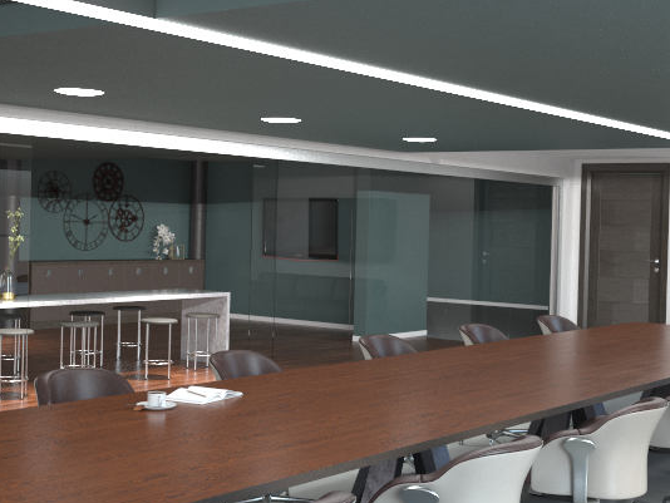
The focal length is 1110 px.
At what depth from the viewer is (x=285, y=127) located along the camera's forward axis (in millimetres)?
7508

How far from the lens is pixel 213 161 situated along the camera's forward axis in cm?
1592

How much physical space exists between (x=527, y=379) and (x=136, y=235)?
1087 cm

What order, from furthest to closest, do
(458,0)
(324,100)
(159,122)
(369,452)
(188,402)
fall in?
(159,122) > (324,100) > (188,402) > (369,452) > (458,0)

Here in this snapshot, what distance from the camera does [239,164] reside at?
15746mm

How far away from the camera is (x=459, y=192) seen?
35.5 ft

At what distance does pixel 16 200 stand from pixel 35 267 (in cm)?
698

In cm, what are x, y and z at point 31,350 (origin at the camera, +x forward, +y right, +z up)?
(1148, -310, -101)

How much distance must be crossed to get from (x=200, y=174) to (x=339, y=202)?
6978 millimetres

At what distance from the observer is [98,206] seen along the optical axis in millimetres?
14740

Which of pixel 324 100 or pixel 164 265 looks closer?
pixel 324 100

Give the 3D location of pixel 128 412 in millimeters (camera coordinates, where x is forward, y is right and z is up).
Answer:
(3983, -733, -570)

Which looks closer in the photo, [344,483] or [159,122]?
[344,483]

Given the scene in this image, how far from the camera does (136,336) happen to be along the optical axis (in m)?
13.0

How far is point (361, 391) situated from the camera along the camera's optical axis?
4.58 meters

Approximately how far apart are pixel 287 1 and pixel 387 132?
4.50m

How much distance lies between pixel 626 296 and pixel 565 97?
7.40 m

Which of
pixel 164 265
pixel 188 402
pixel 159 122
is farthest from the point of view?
pixel 164 265

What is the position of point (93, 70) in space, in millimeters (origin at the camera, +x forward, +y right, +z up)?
(4864, -1053, 789)

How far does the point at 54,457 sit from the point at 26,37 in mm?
1586

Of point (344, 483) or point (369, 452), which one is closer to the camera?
point (369, 452)

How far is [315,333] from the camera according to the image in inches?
358

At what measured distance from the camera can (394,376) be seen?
5.06 m
